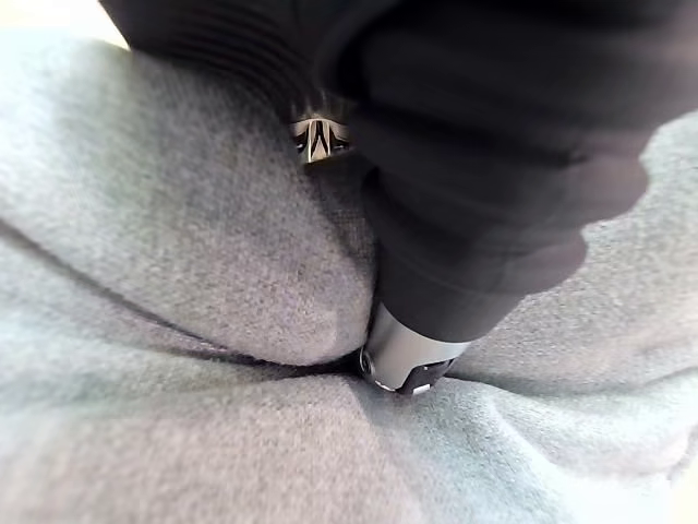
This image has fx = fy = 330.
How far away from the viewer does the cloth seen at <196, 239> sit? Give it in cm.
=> approximately 7.1 cm
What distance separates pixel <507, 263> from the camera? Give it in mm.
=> approximately 61 mm
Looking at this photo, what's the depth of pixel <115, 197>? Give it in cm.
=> approximately 6.6 cm
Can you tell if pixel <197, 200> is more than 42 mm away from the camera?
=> yep
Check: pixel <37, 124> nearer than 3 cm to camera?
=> nope
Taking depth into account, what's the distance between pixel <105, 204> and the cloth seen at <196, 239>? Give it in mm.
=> approximately 18 mm
